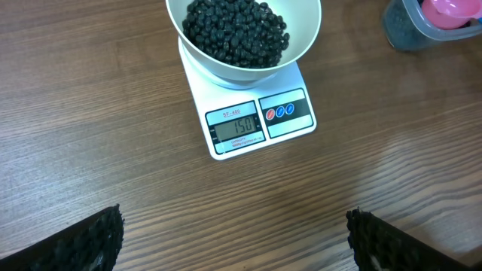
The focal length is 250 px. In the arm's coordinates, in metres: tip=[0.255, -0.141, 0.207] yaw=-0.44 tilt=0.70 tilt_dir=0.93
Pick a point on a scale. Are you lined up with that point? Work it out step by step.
Scale: pixel (257, 113)
Going straight down, the gripper lands at: (212, 201)
Offset right in the picture ≈ 0.053 m
Offset up in the picture ≈ 0.112 m
Picture right, in the arm's axes = (cos(yaw), sin(yaw)) = (cos(-0.44), sin(-0.44)) = (0.905, -0.426)
Picture up, in the arm's axes = (-sin(yaw), cos(yaw)) = (0.426, 0.905)
Move = offset right × picture right + offset up × picture up = 0.053 × (0.905, -0.426) + 0.112 × (0.426, 0.905) = (0.096, 0.079) m
Goal = tip + move = (0.255, -0.141) + (0.096, 0.079) = (0.351, -0.062) m
Distance to move = √(0.096² + 0.079²) = 0.124 m
Lined up (within 0.02 m)? 0.124 ≥ 0.02, so no
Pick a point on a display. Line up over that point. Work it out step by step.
Display: pixel (230, 130)
Going straight down, the gripper lands at: (212, 201)
Offset right in the picture ≈ 0.018 m
Offset up in the picture ≈ 0.088 m
Picture right, in the arm's axes = (cos(yaw), sin(yaw)) = (cos(-0.44), sin(-0.44)) = (0.905, -0.426)
Picture up, in the arm's axes = (-sin(yaw), cos(yaw)) = (0.426, 0.905)
Move = offset right × picture right + offset up × picture up = 0.018 × (0.905, -0.426) + 0.088 × (0.426, 0.905) = (0.054, 0.072) m
Goal = tip + move = (0.255, -0.141) + (0.054, 0.072) = (0.309, -0.069) m
Distance to move = √(0.054² + 0.072²) = 0.090 m
Lined up before the move (within 0.02 m)? 0.090 ≥ 0.02, so no
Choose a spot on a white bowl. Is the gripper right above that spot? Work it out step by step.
White bowl: pixel (300, 12)
Going straight down, the gripper lands at: (212, 201)
Offset right in the picture ≈ 0.096 m
Offset up in the picture ≈ 0.229 m
Picture right, in the arm's axes = (cos(yaw), sin(yaw)) = (cos(-0.44), sin(-0.44)) = (0.905, -0.426)
Picture up, in the arm's axes = (-sin(yaw), cos(yaw)) = (0.426, 0.905)
Move = offset right × picture right + offset up × picture up = 0.096 × (0.905, -0.426) + 0.229 × (0.426, 0.905) = (0.184, 0.166) m
Goal = tip + move = (0.255, -0.141) + (0.184, 0.166) = (0.439, 0.025) m
Distance to move = √(0.184² + 0.166²) = 0.248 m
Lined up (within 0.02 m)? 0.248 ≥ 0.02, so no
